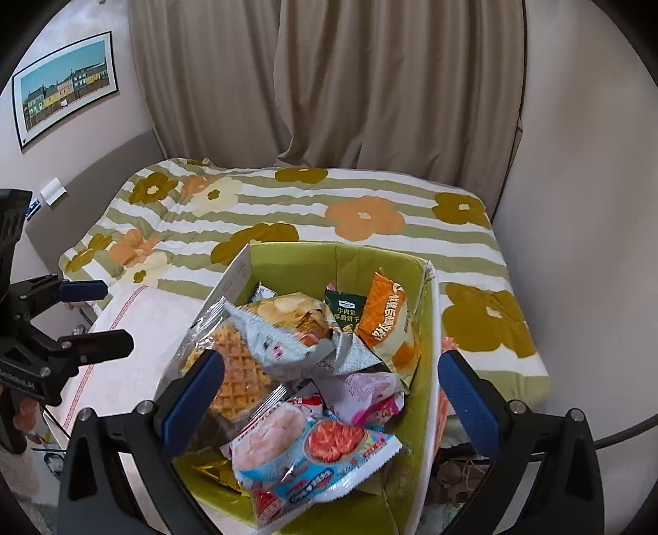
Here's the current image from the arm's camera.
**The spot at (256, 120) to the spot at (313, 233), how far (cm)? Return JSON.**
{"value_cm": 91.1}

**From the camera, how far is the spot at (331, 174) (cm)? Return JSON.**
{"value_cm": 111.8}

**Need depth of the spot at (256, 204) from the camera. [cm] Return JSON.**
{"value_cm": 103.3}

